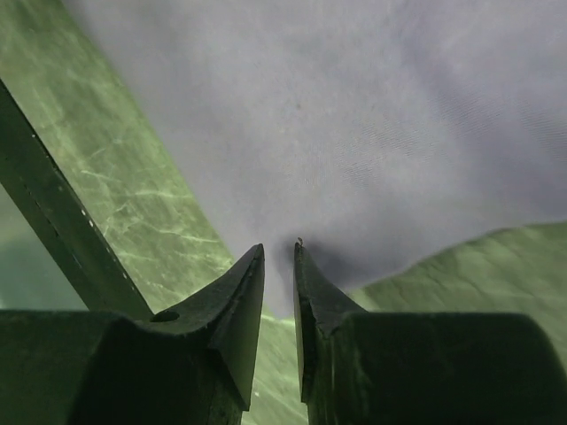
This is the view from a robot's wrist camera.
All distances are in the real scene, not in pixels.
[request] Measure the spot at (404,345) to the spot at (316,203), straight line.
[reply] 0.126 m.
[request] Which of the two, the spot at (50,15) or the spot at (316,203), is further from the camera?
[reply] The spot at (50,15).
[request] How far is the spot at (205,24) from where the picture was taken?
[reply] 0.149 m.
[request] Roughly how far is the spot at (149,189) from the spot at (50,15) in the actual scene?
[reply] 0.118 m.
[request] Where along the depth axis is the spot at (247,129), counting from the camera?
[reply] 0.160 m.
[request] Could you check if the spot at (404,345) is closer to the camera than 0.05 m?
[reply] Yes.
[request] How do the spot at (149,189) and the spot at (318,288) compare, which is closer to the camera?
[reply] The spot at (318,288).
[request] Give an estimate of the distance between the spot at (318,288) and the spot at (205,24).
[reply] 0.122 m.
